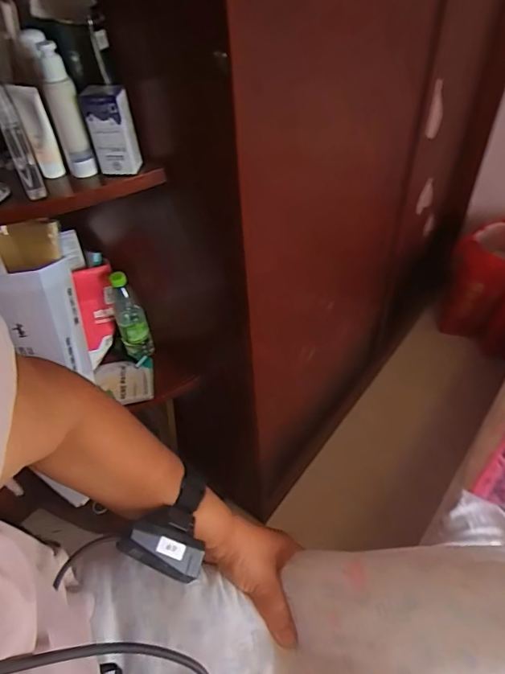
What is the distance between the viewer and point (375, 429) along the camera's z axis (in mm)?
2029

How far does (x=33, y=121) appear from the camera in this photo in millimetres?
633

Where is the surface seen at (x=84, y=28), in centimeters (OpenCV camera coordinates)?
(-21.1, -38.7, 58.3)

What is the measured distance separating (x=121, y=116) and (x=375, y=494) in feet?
5.838

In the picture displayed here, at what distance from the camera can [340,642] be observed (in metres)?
0.383

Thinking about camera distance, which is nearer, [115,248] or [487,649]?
[487,649]

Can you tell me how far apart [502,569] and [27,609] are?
1.251 feet

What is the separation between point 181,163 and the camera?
2.626 ft

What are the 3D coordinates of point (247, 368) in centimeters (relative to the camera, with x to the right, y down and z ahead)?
(-1.3, 7.7, 112.1)

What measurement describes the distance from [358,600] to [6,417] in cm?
33.1

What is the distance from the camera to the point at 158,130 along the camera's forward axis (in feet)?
2.374

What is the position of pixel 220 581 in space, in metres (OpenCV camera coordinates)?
(-0.030, 0.228, 0.432)

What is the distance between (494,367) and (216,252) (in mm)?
1333

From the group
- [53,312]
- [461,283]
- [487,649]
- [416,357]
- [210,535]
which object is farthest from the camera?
[416,357]

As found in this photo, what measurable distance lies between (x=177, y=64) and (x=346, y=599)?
2.056 feet

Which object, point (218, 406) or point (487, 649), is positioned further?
point (218, 406)

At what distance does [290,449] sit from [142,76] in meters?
0.970

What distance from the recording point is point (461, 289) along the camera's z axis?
1739 mm

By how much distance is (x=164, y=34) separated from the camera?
25.20 inches

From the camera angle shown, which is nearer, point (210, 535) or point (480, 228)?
point (210, 535)

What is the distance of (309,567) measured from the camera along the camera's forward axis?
43.6 centimetres

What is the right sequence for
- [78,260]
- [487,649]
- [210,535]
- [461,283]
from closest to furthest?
[487,649], [210,535], [78,260], [461,283]

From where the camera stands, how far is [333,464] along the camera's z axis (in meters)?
2.036
